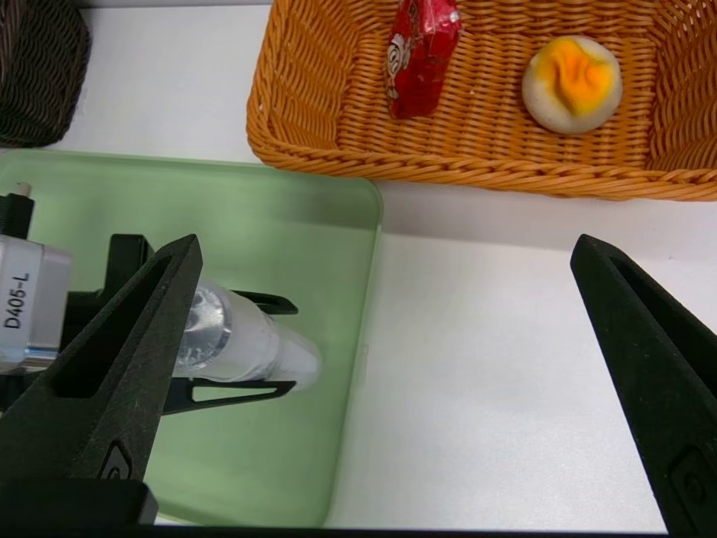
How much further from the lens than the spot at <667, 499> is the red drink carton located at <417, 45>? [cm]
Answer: 21.4cm
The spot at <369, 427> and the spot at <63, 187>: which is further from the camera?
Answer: the spot at <63, 187>
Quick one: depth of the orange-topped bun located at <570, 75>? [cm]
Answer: 31.9cm
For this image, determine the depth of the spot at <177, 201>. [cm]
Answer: 40.6cm
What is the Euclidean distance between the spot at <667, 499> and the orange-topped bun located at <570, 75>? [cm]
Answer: 30.4cm
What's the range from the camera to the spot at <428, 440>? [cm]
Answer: 32.2cm
